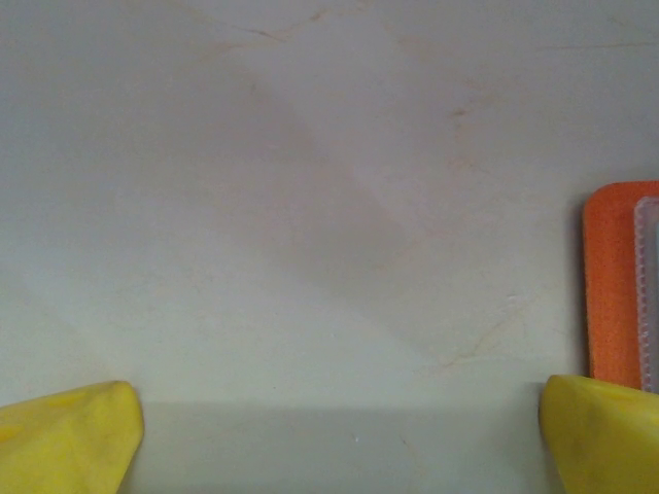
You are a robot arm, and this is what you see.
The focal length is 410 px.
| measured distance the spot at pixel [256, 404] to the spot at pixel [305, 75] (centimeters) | 8 |
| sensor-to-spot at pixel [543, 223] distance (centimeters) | 10 |
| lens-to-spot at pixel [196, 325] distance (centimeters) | 9 |
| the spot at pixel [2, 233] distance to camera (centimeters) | 10 |
